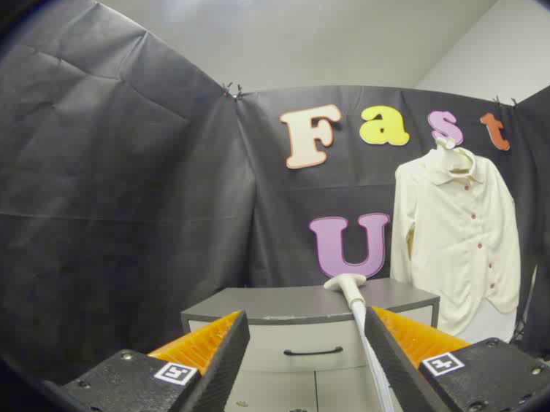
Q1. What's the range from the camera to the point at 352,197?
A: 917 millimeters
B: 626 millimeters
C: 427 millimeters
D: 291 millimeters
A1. A

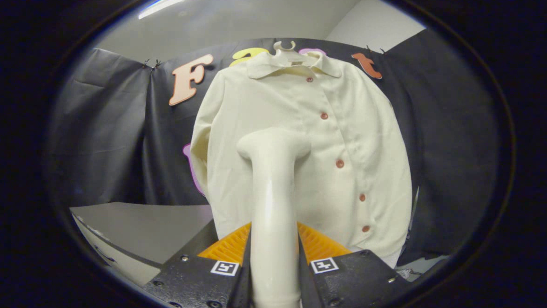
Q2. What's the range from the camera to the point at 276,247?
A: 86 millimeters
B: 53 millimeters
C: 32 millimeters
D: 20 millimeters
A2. A

